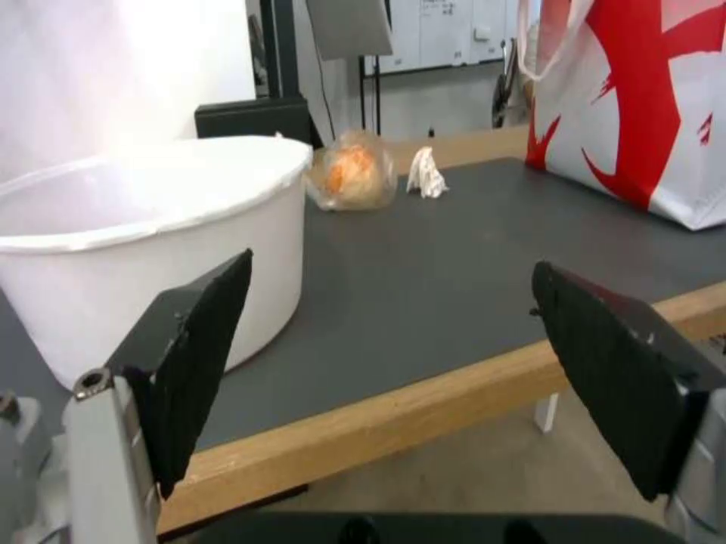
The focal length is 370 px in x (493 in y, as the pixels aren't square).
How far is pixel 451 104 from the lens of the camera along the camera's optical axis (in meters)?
3.625

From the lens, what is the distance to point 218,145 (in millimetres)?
372

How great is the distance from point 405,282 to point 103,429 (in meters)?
0.282

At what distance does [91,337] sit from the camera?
0.662 feet

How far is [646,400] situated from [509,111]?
2769 millimetres

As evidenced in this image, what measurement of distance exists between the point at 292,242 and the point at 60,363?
151mm

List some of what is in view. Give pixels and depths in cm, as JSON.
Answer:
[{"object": "bowl", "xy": [144, 233], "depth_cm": 17.8}]

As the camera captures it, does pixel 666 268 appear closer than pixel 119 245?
No

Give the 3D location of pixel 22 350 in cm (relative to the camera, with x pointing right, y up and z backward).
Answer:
(-25.6, -4.6, -27.5)

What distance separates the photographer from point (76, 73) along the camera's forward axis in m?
0.678

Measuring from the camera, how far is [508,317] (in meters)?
0.278

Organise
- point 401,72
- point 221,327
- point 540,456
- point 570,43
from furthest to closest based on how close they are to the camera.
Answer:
point 401,72
point 540,456
point 570,43
point 221,327

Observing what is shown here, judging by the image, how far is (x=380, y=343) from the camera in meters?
0.264

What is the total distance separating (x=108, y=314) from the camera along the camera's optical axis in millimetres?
196

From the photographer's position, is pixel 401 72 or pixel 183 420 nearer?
pixel 183 420

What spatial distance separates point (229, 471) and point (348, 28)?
2.009 meters

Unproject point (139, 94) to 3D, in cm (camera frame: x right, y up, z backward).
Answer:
(-43.2, 25.9, -71.4)

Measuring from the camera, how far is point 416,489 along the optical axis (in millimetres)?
1090
